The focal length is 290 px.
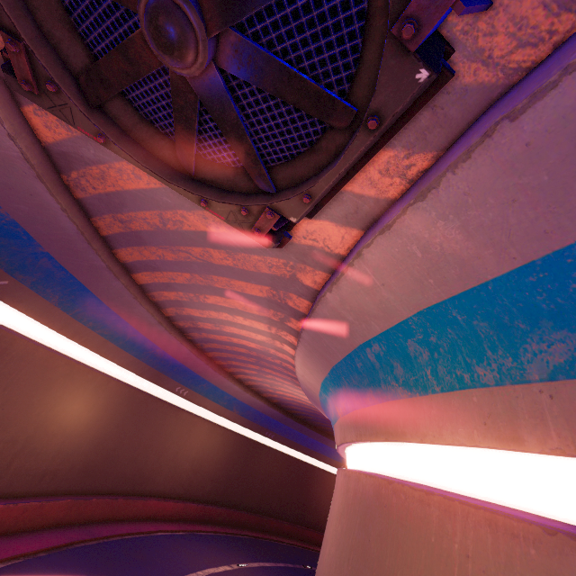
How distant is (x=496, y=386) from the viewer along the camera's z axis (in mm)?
4508

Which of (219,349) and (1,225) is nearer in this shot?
(1,225)

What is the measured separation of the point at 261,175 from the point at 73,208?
725cm

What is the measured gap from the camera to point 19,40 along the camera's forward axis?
4164 mm

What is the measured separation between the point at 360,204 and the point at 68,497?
72.5ft

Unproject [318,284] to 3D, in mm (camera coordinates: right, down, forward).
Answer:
(857, -90, 8188)

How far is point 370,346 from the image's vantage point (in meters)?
7.29

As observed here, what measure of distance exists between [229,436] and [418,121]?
31.7 metres

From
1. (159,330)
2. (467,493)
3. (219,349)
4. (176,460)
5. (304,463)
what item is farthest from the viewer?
(304,463)

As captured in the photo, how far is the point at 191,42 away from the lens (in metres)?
3.42

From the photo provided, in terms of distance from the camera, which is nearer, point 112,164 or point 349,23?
point 349,23

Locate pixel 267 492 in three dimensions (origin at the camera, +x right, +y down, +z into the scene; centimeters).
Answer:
(-229, 2311, 3250)

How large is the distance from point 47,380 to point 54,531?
8.43 meters

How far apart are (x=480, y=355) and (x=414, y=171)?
10.3ft

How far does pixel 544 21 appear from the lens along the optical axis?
9.34ft

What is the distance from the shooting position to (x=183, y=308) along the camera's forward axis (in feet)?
50.0

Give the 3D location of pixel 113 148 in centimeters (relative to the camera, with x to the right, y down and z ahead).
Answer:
(-326, -260, 539)

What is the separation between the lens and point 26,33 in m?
4.17

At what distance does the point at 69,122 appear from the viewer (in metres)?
5.22

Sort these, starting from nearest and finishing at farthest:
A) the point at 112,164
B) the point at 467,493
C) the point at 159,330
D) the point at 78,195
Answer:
the point at 467,493
the point at 112,164
the point at 78,195
the point at 159,330

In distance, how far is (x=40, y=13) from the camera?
165 inches

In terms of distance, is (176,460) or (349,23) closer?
(349,23)

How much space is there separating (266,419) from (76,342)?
74.5 feet
